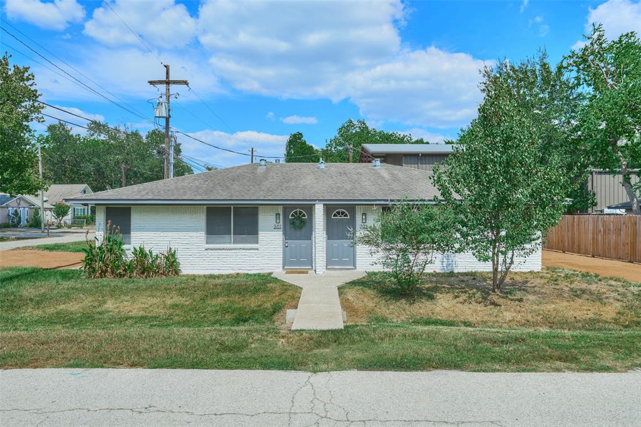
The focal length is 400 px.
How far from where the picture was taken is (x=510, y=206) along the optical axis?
29.2 ft

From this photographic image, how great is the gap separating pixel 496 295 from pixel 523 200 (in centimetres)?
278

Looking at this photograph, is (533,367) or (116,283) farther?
(116,283)

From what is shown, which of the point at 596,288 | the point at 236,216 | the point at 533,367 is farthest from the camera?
the point at 236,216

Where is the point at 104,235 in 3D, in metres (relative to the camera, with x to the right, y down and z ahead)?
(-7.06, 0.73, 13.05)

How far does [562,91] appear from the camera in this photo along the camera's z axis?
1082 inches

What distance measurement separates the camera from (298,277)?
12484mm

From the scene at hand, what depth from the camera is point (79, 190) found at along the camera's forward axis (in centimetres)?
5456

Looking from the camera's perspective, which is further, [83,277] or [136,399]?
[83,277]

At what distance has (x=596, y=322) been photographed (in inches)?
329

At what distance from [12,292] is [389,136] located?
57492 millimetres

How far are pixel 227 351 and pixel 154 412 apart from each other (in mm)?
1908

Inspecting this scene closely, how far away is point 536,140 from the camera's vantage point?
30.8 feet

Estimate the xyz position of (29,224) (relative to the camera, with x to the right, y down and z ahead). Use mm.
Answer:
(-34161, 1284, 46719)

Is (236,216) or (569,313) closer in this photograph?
(569,313)

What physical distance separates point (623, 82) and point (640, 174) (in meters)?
4.74

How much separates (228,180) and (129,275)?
4.86m

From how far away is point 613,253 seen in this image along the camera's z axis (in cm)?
1769

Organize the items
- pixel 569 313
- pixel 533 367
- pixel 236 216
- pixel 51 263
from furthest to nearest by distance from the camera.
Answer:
pixel 51 263 > pixel 236 216 > pixel 569 313 > pixel 533 367

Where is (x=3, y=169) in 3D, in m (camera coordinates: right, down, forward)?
(-21.42, -2.94, 26.92)

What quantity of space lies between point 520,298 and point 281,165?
1133 cm

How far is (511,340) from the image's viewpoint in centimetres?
646

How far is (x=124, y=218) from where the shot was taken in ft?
44.1
